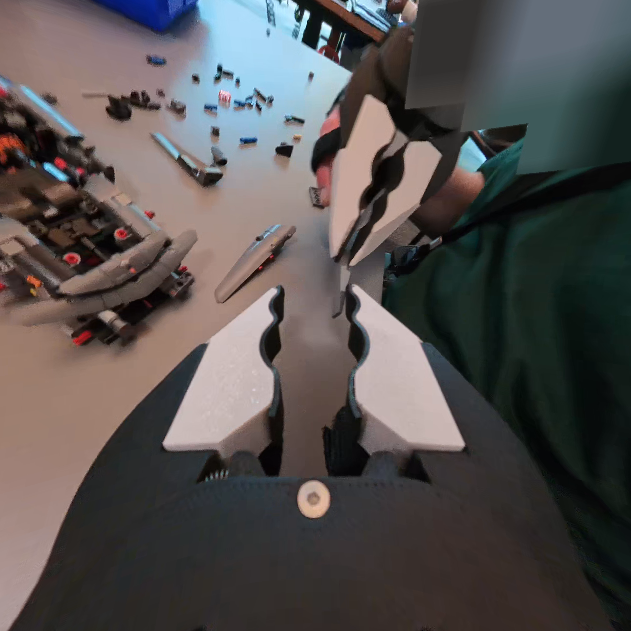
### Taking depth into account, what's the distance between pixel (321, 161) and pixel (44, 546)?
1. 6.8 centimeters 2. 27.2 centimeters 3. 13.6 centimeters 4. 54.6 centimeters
2

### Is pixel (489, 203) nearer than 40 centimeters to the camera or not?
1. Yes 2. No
1

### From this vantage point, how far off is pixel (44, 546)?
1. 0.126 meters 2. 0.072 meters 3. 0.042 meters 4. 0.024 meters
1

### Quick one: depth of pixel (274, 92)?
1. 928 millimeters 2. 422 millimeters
2

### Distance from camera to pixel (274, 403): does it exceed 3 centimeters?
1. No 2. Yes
2

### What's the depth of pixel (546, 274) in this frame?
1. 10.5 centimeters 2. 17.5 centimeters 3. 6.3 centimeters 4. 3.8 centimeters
2

